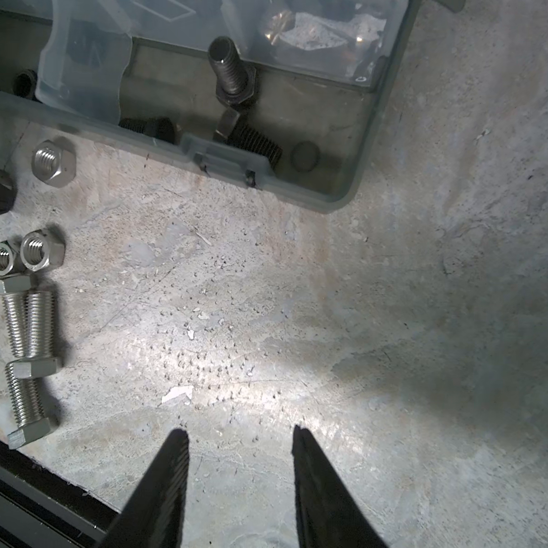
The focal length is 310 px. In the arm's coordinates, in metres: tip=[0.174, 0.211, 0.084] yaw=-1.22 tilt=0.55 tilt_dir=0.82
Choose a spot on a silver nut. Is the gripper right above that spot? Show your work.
Silver nut: pixel (53, 160)
Going straight down, the gripper lands at: (271, 369)
Offset right in the picture ≈ -0.138 m
Offset up in the picture ≈ 0.118 m
Picture right, in the arm's axes = (cos(yaw), sin(yaw)) = (cos(-1.22), sin(-1.22)) = (0.344, -0.939)
Picture up, in the arm's axes = (-sin(yaw), cos(yaw)) = (0.939, 0.344)
Move = offset right · picture right + offset up · picture up = -0.138 · (0.344, -0.939) + 0.118 · (0.939, 0.344) = (0.063, 0.170) m
New position = tip + move = (0.174, 0.211) + (0.063, 0.170) = (0.237, 0.381) m
Length of the move = √(0.063² + 0.170²) = 0.181 m
Lined up (within 0.02 m)? 0.181 ≥ 0.02, so no
